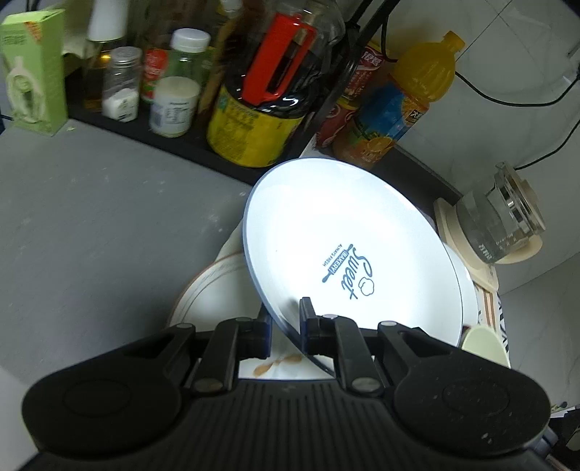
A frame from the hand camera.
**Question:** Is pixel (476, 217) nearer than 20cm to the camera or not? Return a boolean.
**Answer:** false

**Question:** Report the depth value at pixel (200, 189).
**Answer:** ~28.9cm

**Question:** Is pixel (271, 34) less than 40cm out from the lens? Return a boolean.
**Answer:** true

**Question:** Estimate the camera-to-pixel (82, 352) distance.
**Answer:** ~16.3cm

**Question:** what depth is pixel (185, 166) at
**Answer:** ~29.4cm

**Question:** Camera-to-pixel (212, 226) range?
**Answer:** ~27.6cm

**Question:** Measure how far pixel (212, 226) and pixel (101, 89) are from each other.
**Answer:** ~23.7cm

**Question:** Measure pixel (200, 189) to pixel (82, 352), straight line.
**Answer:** ~21.1cm

